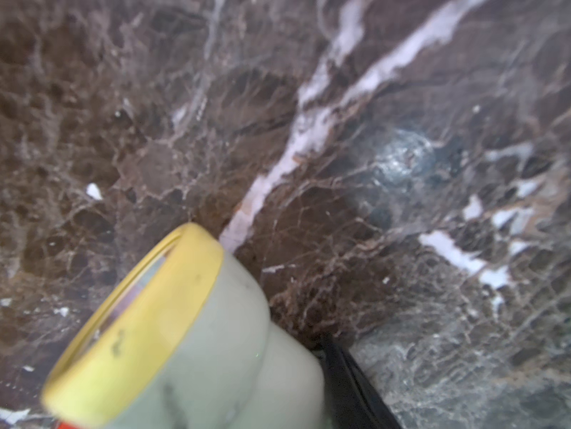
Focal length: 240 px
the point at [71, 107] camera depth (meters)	0.074
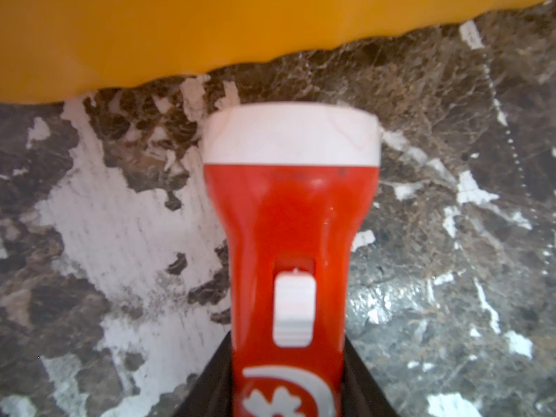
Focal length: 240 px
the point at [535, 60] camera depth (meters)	0.088
